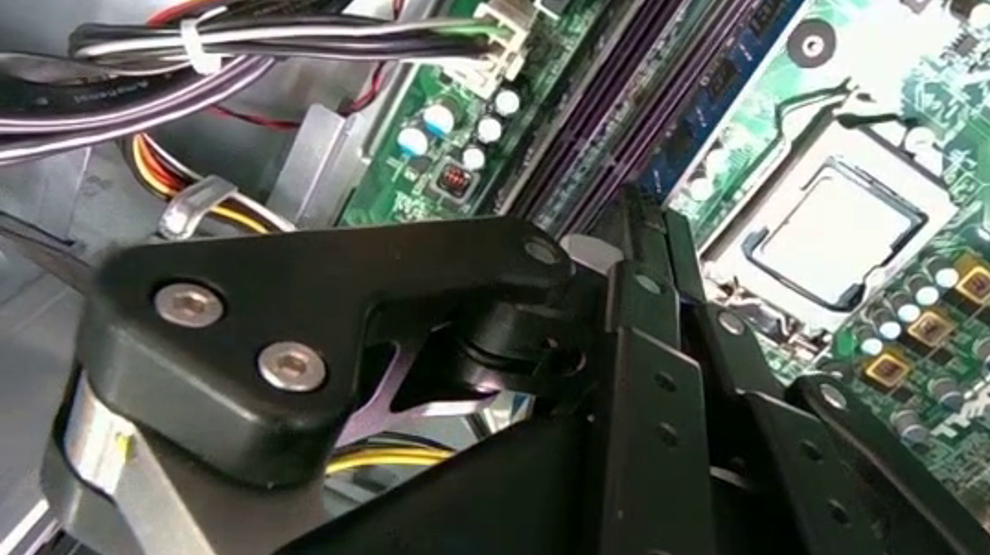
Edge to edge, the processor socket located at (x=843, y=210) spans 5.5 centimeters.
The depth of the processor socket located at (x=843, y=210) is 19.7 centimeters.
